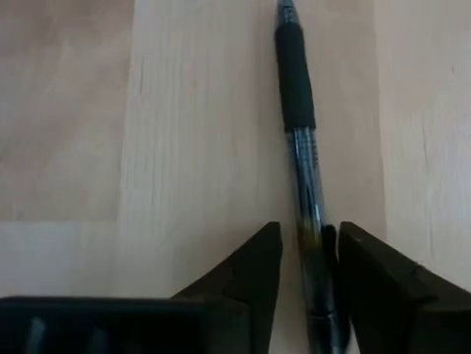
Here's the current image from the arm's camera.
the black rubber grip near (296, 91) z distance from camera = 9.4 centimetres
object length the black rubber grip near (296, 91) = 3.3 centimetres
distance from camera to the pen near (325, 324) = 8.7 centimetres
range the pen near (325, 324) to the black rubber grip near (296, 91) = 6.6 centimetres
